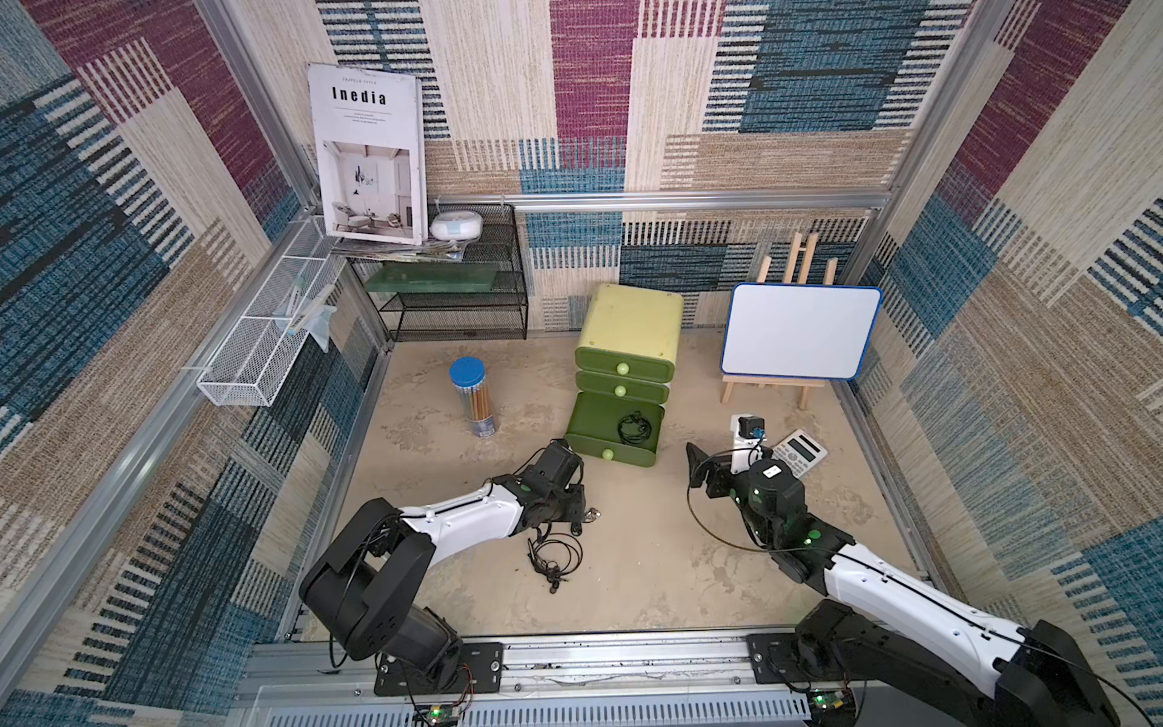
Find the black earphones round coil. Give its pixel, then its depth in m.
(633, 428), 1.033 m
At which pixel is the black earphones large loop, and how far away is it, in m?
(621, 423), 1.035 m
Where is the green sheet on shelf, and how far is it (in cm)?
(386, 279), 102.2 cm
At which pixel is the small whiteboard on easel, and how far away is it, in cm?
(778, 334), 99.6 cm
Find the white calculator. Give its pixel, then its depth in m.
(802, 454), 0.981 m
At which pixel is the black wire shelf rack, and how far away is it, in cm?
(481, 295), 116.8 cm
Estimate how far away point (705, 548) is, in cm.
87.6
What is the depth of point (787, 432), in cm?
103.0
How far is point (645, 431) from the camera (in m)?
1.022
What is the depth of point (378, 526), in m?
0.469
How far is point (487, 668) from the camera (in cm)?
74.4
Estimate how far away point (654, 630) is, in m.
0.792
